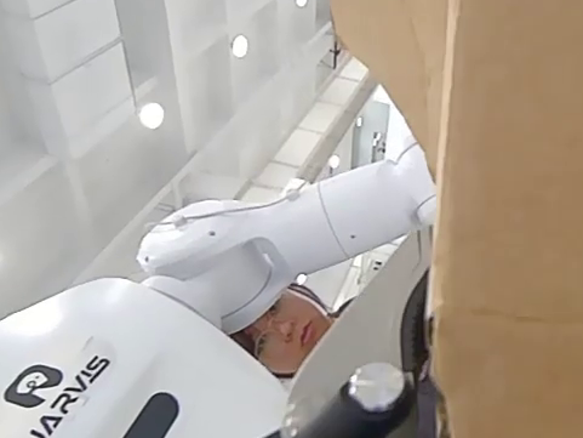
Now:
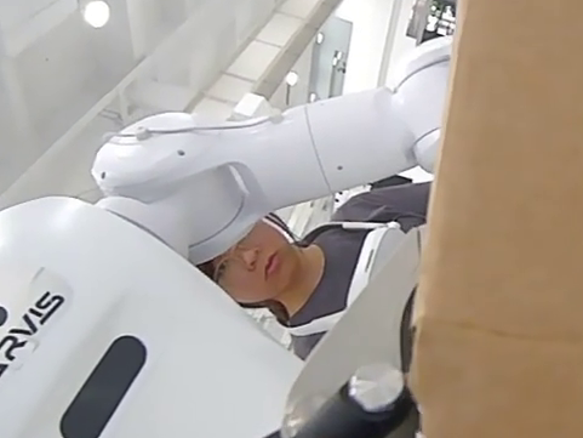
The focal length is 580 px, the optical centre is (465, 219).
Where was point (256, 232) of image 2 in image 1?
[286, 303]
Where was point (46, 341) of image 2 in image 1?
[94, 397]
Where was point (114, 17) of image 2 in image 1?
[168, 118]
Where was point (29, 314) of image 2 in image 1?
[81, 375]
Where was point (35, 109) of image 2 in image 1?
[97, 206]
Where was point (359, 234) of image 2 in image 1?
hidden
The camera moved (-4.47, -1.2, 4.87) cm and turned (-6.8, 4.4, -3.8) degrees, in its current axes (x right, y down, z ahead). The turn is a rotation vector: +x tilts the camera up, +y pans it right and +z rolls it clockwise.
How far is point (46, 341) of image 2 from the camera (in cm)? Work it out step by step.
Match in image 1: (94, 397)
Lens distortion: too large to triangulate
Depth by eye ≈ 31.9 cm
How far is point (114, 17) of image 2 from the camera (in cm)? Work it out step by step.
Match in image 1: (168, 118)
Lens distortion: too large to triangulate
Depth by eye ≈ 515.4 cm
